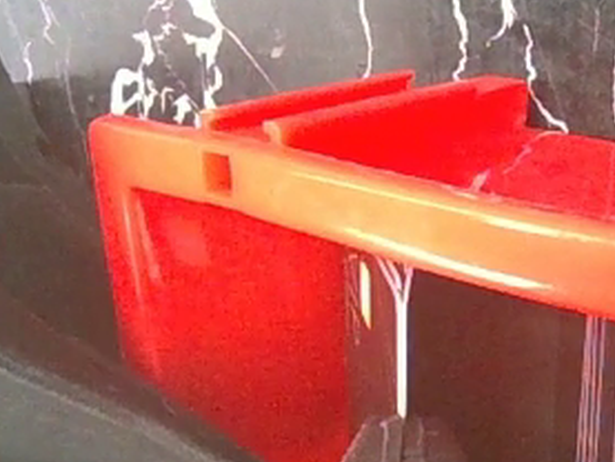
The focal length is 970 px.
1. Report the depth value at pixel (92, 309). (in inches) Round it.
Roughly 8 inches
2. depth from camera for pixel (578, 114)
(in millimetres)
Roughly 187 millimetres
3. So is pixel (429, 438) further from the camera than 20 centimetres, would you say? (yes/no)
No
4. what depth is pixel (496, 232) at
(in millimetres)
Roughly 109 millimetres
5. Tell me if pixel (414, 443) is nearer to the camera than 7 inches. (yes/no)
Yes
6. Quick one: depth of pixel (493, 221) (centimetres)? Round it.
Roughly 11 centimetres
